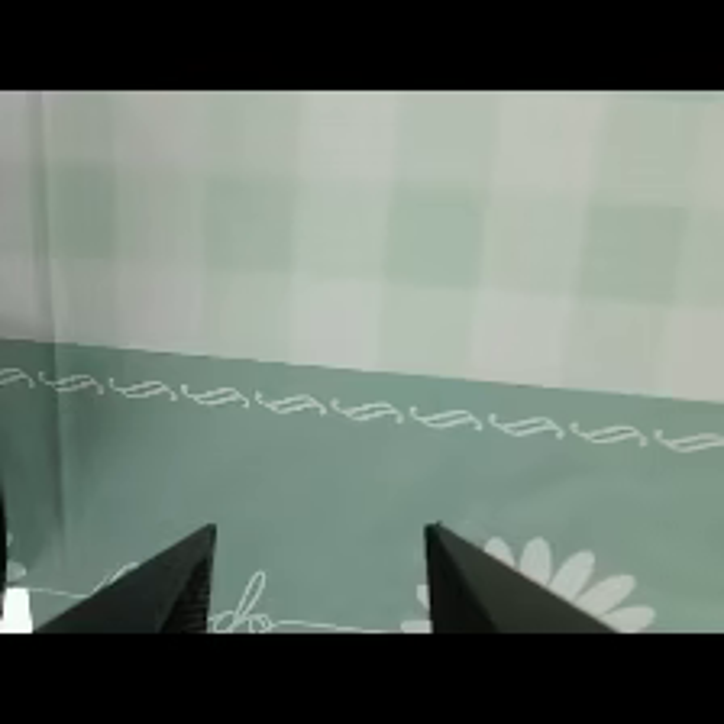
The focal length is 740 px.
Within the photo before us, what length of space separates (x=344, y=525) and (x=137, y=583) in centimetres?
21.6

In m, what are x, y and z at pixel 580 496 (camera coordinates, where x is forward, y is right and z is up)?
(0.345, 0.124, -0.043)

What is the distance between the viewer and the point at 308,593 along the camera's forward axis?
37.3 cm

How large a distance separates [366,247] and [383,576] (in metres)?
0.16

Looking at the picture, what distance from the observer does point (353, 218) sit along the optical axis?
1.070 ft

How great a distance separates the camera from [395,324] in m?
0.34

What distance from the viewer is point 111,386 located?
1.174 ft

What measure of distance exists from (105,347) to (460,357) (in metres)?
0.17

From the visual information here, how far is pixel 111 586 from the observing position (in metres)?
0.15

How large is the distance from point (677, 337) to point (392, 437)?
132 mm

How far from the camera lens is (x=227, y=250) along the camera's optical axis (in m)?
0.34

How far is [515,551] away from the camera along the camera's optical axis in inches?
13.88

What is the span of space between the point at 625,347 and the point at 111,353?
23.6 centimetres

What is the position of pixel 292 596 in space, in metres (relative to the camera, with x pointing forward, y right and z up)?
(0.375, -0.011, -0.098)

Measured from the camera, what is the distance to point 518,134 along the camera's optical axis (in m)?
0.31

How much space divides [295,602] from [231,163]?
0.704ft

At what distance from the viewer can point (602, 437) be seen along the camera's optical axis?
338mm

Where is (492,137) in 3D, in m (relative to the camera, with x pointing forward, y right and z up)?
(0.312, 0.075, 0.112)
